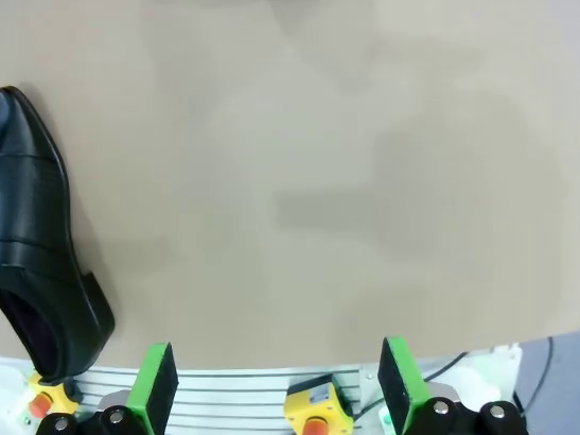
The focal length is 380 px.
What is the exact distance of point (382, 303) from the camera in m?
0.318

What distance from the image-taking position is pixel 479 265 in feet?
0.975

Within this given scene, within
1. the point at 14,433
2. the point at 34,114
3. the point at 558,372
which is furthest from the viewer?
the point at 558,372

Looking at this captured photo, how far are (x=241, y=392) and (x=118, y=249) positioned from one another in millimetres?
331

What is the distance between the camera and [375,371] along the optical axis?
1.595 feet

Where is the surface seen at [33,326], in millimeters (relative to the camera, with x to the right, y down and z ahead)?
(-222, 92, 273)

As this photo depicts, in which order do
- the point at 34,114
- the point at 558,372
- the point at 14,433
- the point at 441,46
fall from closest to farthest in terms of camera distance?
the point at 441,46
the point at 34,114
the point at 14,433
the point at 558,372

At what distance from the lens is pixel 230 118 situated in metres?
0.282

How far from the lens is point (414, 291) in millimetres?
311

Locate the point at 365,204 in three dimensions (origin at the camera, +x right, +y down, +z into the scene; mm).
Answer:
(58, -10, 292)

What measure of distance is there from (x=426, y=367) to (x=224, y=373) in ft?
0.965

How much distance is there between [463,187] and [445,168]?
0.022 m

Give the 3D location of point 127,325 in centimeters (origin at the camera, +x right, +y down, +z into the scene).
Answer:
(-16.4, 10.8, 35.8)

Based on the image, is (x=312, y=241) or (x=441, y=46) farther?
(x=312, y=241)

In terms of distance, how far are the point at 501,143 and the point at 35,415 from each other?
0.773 m

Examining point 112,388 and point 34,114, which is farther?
point 112,388

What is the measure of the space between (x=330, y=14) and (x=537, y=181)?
0.677 ft

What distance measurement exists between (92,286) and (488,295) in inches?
14.14

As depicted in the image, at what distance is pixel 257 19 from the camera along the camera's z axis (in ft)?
0.838

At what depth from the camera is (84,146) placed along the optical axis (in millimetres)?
301

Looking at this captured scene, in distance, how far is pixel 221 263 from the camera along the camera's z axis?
0.322m

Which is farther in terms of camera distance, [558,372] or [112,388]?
[558,372]

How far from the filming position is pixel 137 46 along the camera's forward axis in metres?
0.269
